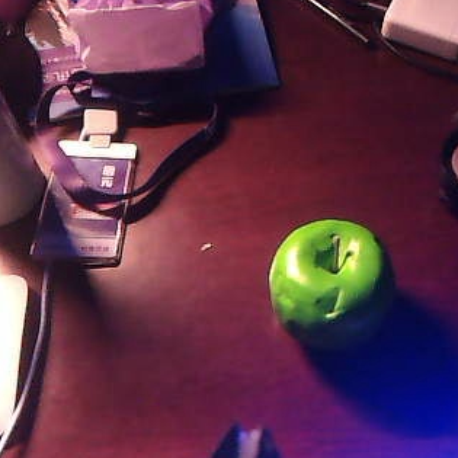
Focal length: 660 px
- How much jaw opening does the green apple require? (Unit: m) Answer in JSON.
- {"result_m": 0.077}
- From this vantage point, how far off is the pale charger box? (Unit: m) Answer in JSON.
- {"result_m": 0.594}
